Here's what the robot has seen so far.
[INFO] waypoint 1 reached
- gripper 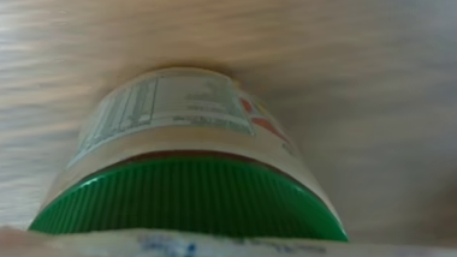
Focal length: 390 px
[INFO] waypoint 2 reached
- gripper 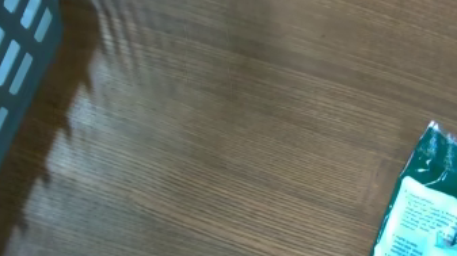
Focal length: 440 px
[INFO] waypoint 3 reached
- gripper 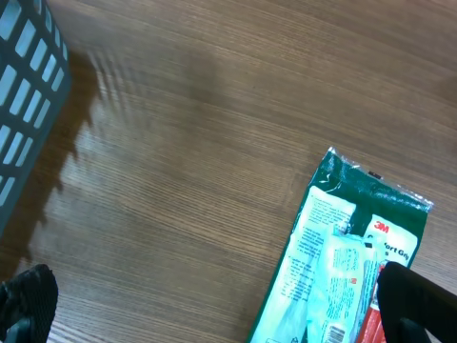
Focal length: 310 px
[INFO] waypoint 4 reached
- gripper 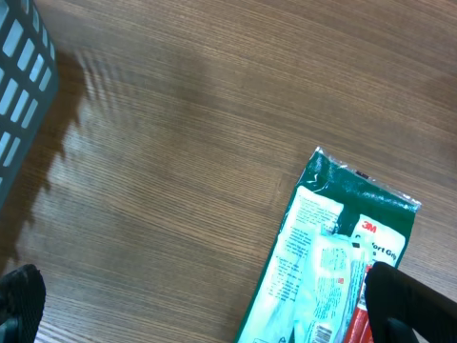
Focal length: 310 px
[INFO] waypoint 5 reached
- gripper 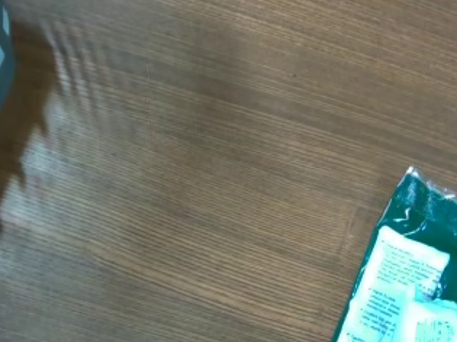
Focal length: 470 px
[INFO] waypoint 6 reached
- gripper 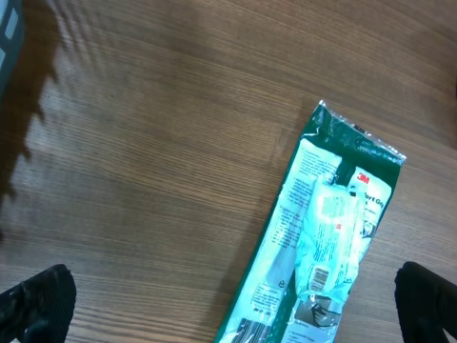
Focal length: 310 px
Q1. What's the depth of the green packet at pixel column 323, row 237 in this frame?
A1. Estimated at 0.300m.

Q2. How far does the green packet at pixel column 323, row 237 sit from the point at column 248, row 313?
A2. My estimate is 0.105m.

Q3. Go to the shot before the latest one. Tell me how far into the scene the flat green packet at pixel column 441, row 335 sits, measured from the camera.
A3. It's about 0.274m away.

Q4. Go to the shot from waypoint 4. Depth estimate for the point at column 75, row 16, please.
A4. 0.324m or so.

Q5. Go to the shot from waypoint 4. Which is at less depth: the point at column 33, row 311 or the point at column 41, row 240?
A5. The point at column 33, row 311 is closer to the camera.

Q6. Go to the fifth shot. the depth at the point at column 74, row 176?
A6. Depth: 0.322m.

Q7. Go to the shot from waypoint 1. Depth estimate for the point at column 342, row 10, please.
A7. About 0.123m.

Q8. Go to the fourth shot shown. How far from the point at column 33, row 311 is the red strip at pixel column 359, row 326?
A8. My estimate is 0.288m.

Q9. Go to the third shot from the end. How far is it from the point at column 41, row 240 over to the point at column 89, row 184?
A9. Straight line: 0.071m.

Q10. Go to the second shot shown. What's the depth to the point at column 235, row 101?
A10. About 0.333m from the camera.

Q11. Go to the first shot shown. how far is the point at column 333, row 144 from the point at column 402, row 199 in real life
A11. Straight line: 0.040m.

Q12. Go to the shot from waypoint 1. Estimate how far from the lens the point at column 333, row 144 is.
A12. Roughly 0.141m from the viewpoint.

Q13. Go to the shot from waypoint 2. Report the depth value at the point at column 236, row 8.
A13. About 0.347m from the camera.

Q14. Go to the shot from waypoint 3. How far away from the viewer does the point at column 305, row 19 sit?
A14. Its depth is about 0.364m.

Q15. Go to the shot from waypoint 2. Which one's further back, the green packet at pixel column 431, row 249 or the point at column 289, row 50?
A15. That would be the point at column 289, row 50.

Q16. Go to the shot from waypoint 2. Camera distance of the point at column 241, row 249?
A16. About 0.312m from the camera.

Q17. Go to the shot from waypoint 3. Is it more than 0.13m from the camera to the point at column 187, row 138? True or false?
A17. true

